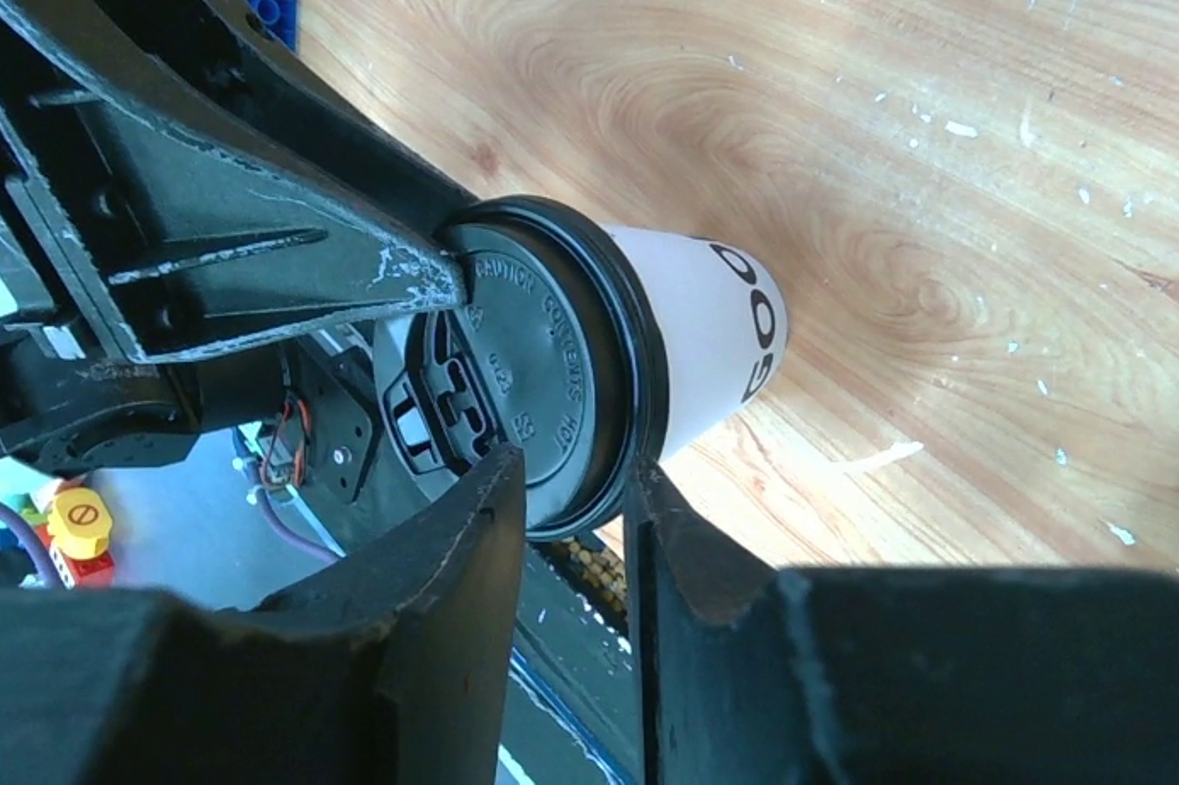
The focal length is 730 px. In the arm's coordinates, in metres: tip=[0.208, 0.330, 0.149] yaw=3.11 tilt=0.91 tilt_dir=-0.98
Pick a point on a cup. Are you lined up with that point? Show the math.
Cup: pixel (610, 344)
Spot straight below the gripper: (688, 417)
Error right in the image ~ -0.005 m
Error up in the image ~ 0.022 m
Image right, in the arm's axes = (cos(yaw), sin(yaw)) = (cos(3.11), sin(3.11)) = (-1.000, 0.032)
Image up, in the arm's axes = (-sin(yaw), cos(yaw)) = (-0.032, -1.000)
Move = error right * image right + error up * image up = -0.005 * (-1.000, 0.032) + 0.022 * (-0.032, -1.000) = (0.004, -0.022) m
Goal = tip + move = (0.208, 0.330) + (0.004, -0.022) = (0.212, 0.308) m
Length of the move = sqrt(0.004**2 + (-0.022)**2) = 0.022 m
Lined up (within 0.02 m)? 0.022 >= 0.02, so no
